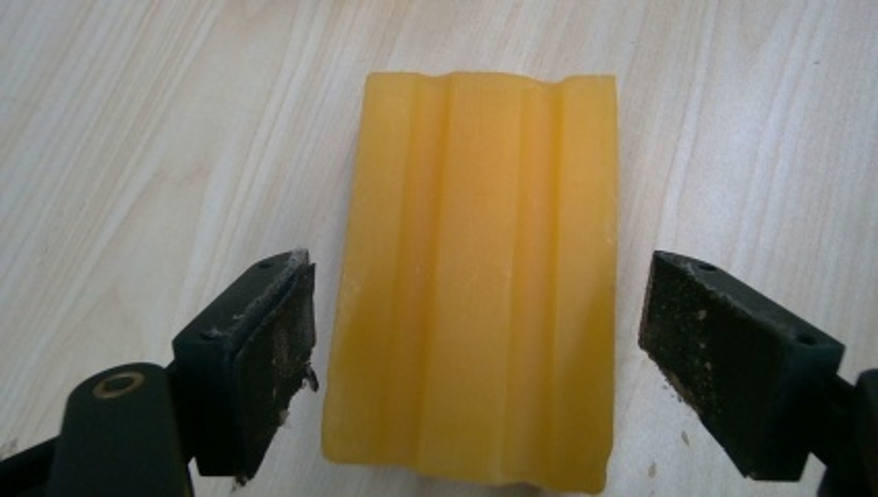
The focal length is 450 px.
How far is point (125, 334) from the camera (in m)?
0.154
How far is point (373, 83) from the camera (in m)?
0.128
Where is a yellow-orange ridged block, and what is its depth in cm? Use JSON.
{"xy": [477, 280], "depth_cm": 11.3}
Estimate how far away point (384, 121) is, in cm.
12.5
